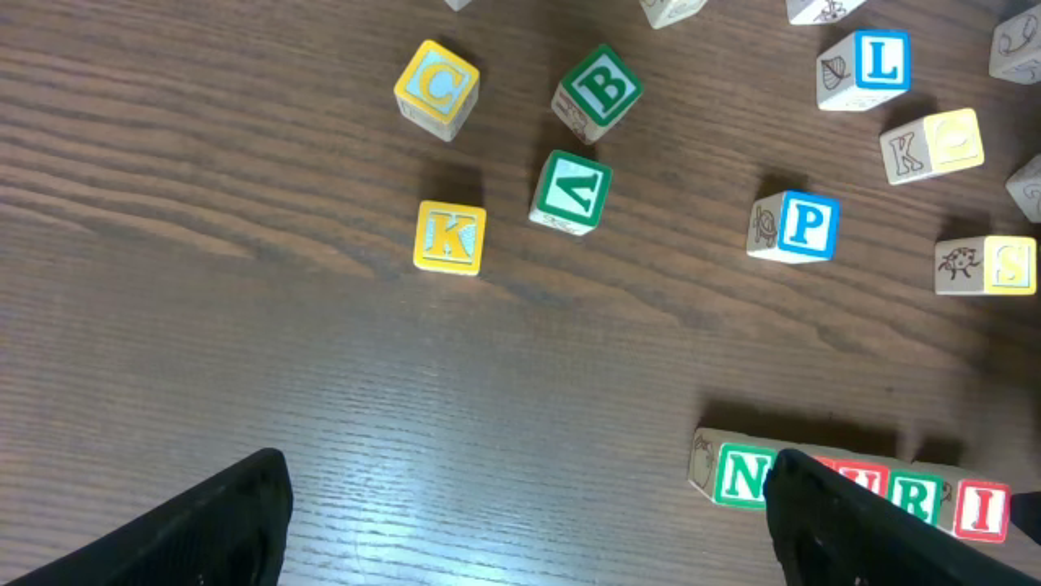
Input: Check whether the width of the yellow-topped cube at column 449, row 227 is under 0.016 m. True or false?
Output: False.
